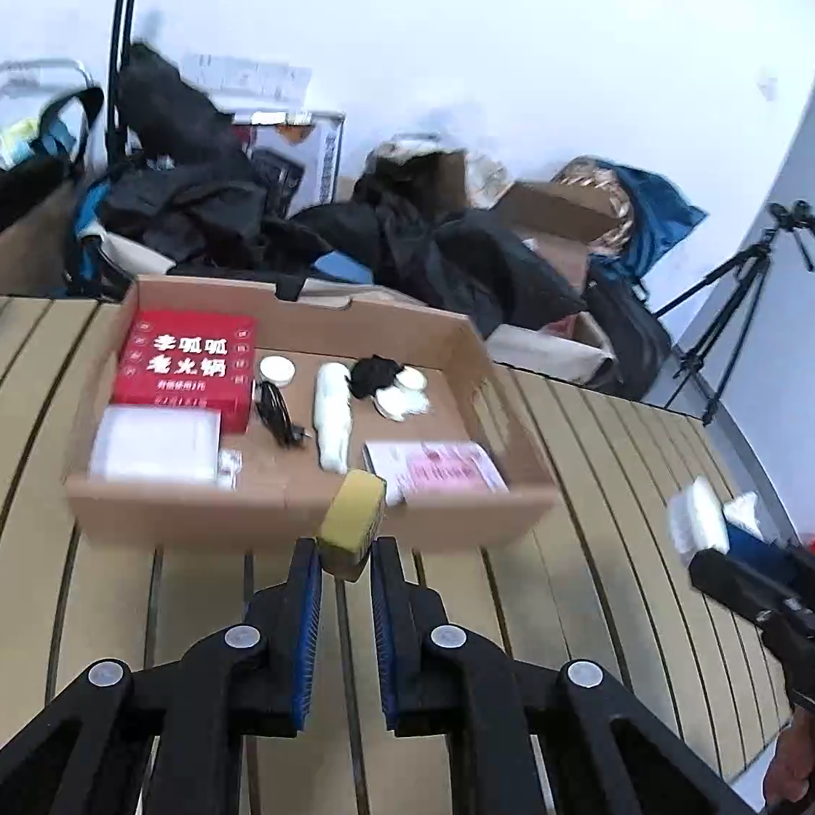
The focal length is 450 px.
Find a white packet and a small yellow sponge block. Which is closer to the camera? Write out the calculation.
White packet: pixel (155, 447), depth ≈ 26.3 cm
Small yellow sponge block: pixel (351, 516), depth ≈ 11.7 cm
Depths: 11.7 < 26.3
Closer: small yellow sponge block
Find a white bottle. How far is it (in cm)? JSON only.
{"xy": [333, 418], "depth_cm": 33.9}
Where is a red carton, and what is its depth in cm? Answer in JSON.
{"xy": [188, 370], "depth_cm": 32.1}
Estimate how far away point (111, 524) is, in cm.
22.9
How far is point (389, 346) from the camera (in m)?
0.421
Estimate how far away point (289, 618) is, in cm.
8.8
